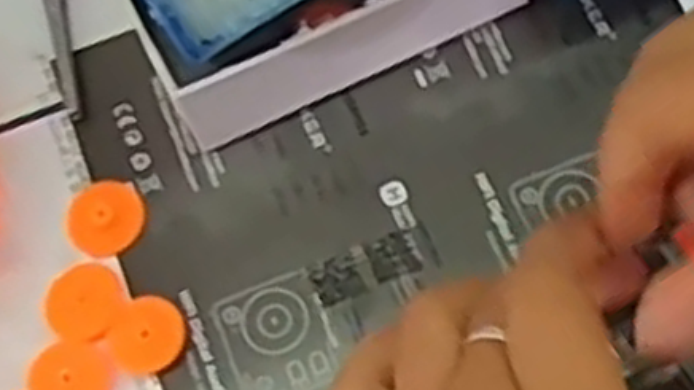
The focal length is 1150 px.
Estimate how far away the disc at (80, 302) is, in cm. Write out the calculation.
Opposite edges: (45, 298), (127, 298)
Physical span ≈ 2.3 cm
Span in the image = 127 - 45 = 82 px
Depth = focal length * physical span / span in the image = 1150 * 2.3 / 82 = 32.3 cm
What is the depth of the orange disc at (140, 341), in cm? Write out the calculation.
Opposite edges: (104, 340), (187, 340)
Physical span ≈ 2.3 cm
Span in the image = 187 - 104 = 83 px
Depth = focal length * physical span / span in the image = 1150 * 2.3 / 83 = 31.9 cm
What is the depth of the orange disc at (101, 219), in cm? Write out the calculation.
Opposite edges: (64, 219), (147, 219)
Physical span ≈ 2.4 cm
Span in the image = 147 - 64 = 83 px
Depth = focal length * physical span / span in the image = 1150 * 2.4 / 83 = 33.3 cm
